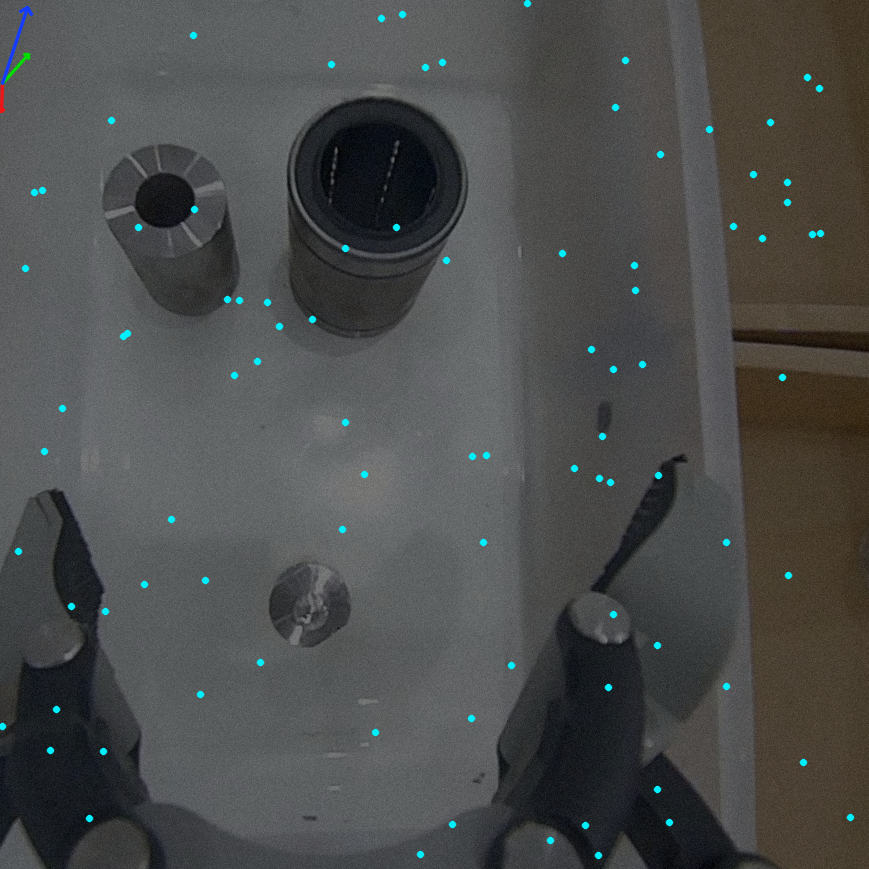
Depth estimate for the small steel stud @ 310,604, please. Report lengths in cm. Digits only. 16.9
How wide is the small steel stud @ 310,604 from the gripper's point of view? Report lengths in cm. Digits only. 2.5
